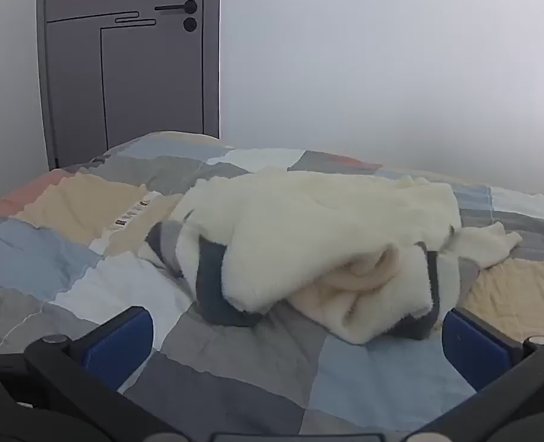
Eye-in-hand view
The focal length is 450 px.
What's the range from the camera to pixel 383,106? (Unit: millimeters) 1447
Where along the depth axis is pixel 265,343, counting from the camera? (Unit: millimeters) 509
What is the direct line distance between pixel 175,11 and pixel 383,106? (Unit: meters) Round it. 0.84
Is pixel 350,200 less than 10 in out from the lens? No.
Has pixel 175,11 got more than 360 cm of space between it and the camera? No.
